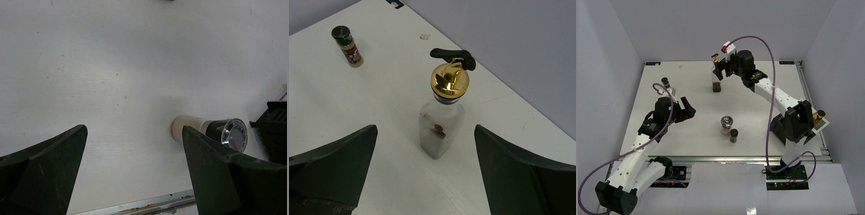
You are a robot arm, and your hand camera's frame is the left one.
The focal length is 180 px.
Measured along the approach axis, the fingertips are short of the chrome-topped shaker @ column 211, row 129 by 74 millimeters.
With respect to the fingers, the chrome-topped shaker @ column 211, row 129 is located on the right.
